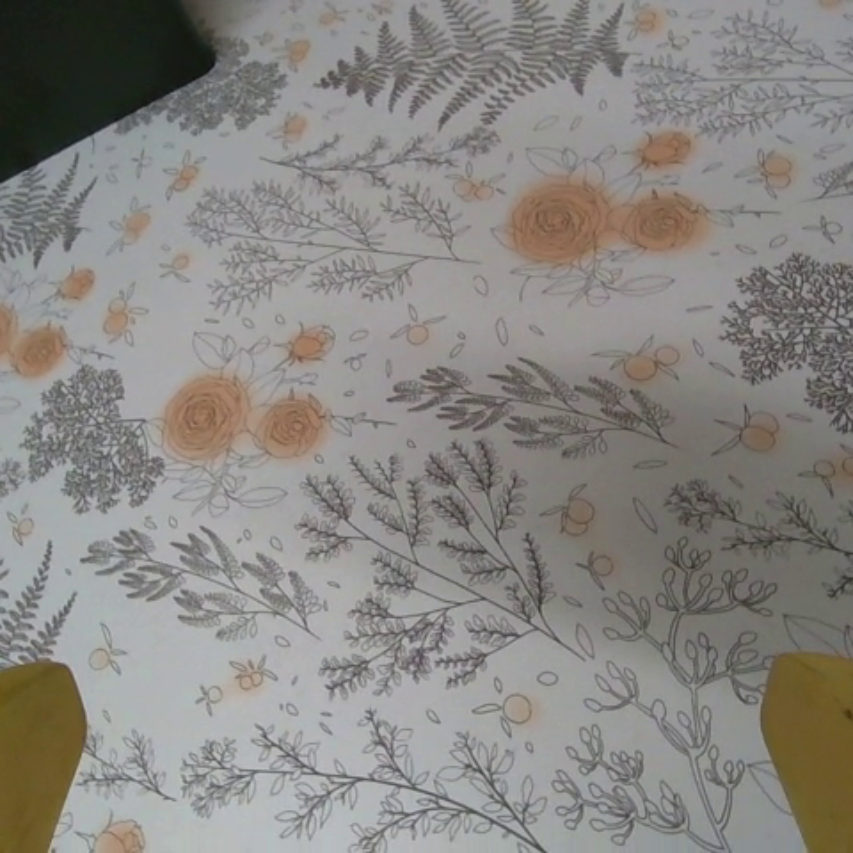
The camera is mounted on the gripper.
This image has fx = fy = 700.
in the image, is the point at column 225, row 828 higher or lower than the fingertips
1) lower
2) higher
1
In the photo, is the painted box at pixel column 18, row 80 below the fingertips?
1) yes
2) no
2
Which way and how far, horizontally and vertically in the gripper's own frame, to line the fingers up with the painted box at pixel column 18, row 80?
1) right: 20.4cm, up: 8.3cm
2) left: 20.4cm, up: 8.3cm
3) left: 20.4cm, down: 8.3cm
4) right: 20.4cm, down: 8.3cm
2
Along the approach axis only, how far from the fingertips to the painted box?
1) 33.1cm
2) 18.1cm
1
